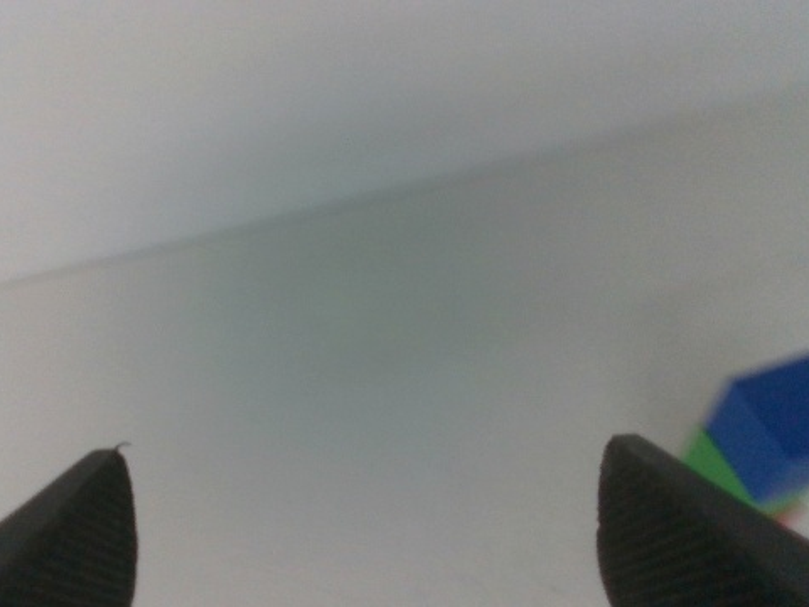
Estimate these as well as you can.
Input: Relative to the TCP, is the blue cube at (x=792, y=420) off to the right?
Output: yes
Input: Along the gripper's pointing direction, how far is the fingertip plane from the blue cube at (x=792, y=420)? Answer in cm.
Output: 23.2
